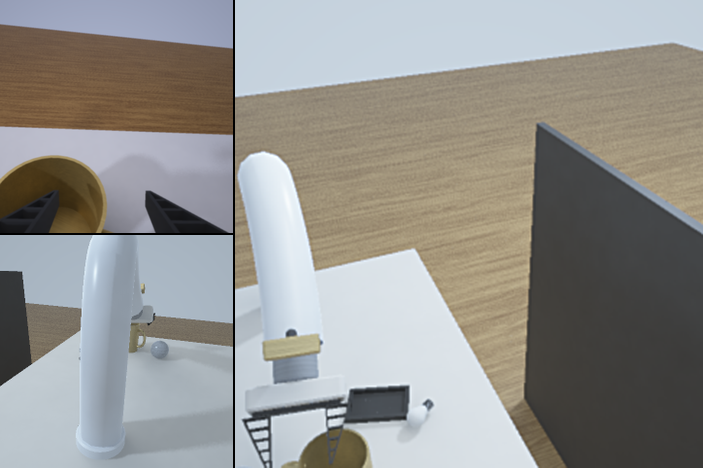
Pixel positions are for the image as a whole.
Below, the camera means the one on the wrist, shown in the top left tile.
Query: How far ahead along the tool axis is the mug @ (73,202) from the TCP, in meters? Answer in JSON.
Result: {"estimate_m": 0.072}
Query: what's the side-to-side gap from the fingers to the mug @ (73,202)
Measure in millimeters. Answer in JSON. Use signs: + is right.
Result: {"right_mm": -35}
